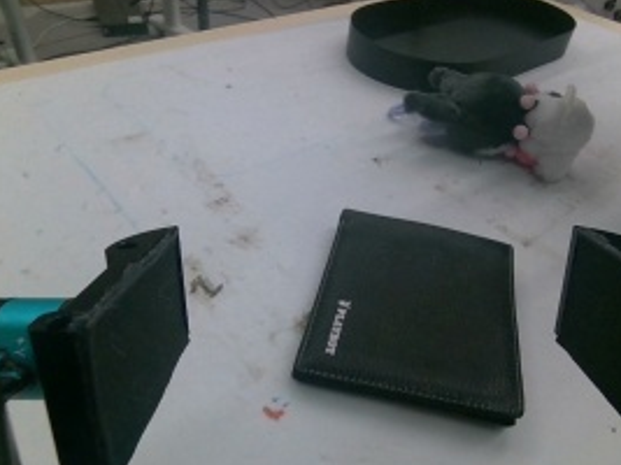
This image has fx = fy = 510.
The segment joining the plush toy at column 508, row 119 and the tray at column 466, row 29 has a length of 290 millimeters.
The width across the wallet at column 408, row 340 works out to 98 millimeters.
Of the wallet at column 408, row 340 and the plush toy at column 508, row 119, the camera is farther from the plush toy.
